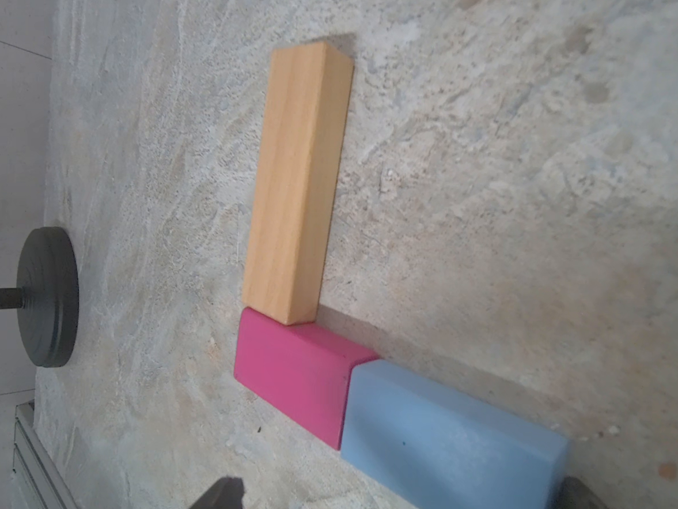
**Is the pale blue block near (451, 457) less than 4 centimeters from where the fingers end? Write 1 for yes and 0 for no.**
1

